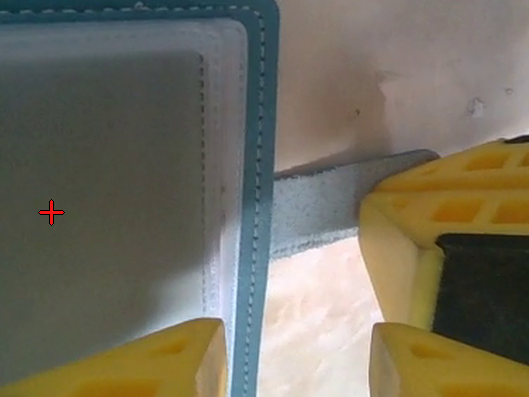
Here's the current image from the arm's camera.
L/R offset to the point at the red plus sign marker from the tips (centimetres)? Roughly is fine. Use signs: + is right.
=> -4
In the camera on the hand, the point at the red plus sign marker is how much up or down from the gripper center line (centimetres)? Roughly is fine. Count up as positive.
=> +2
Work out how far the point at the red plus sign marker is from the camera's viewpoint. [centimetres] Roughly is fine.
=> 9
